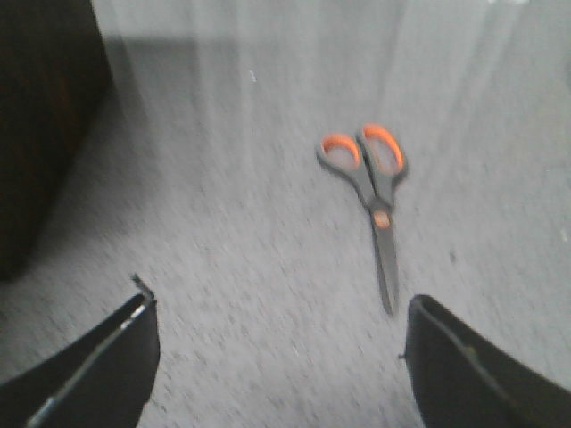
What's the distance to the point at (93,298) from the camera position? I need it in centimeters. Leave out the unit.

29.7

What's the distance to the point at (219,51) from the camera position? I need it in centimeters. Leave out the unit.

51.6

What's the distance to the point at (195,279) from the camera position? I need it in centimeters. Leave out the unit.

30.9

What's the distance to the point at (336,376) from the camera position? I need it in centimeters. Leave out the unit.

26.9

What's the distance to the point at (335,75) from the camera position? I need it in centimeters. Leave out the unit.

48.9

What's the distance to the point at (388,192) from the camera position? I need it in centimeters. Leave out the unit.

36.0

